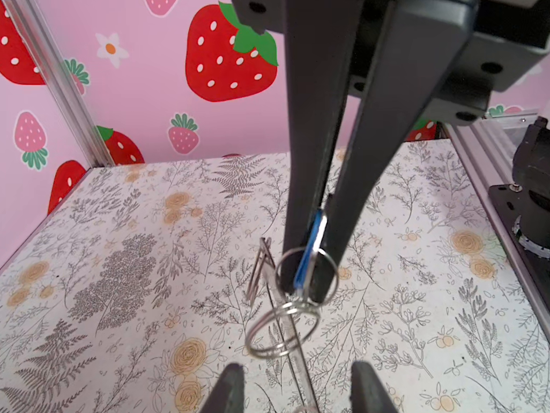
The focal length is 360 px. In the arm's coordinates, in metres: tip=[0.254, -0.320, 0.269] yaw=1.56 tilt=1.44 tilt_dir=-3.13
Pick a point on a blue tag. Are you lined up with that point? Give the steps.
Blue tag: pixel (311, 245)
Where the gripper would land if it went straight down: below the image
Error right in the image ~ 0.009 m
Error up in the image ~ 0.021 m
Image right, in the arm's axes = (cos(yaw), sin(yaw)) = (cos(1.56), sin(1.56)) = (0.011, 1.000)
Image up, in the arm's axes = (-sin(yaw), cos(yaw)) = (-1.000, 0.011)
Move = error right * image right + error up * image up = 0.009 * (0.011, 1.000) + 0.021 * (-1.000, 0.011) = (-0.021, 0.009) m
Target = tip + move = (0.254, -0.320) + (-0.021, 0.009) = (0.233, -0.311) m
Distance to move = sqrt((-0.021)**2 + 0.009**2) = 0.023 m
Lined up (within 0.02 m)? 0.023 >= 0.02, so no
